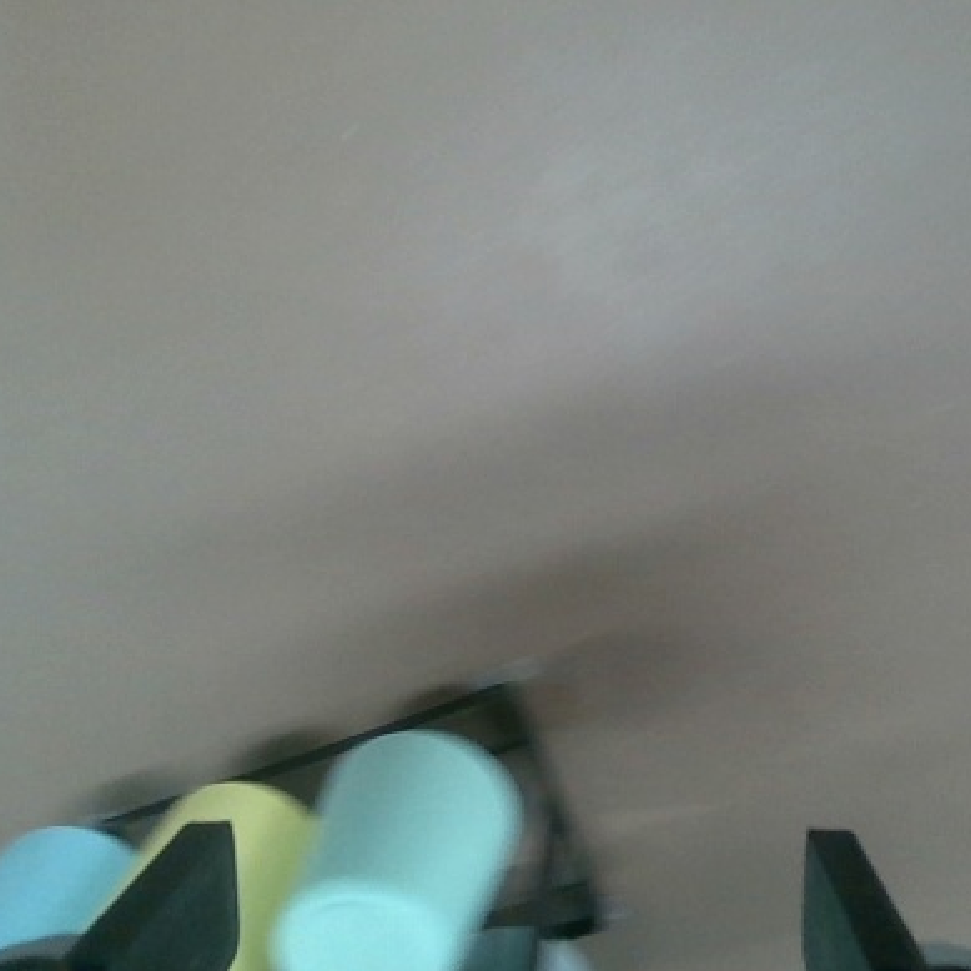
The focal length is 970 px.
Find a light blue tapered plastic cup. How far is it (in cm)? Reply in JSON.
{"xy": [390, 904], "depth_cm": 30.6}
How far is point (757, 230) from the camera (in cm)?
41.8
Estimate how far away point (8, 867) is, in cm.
36.9
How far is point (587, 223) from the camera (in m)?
0.42
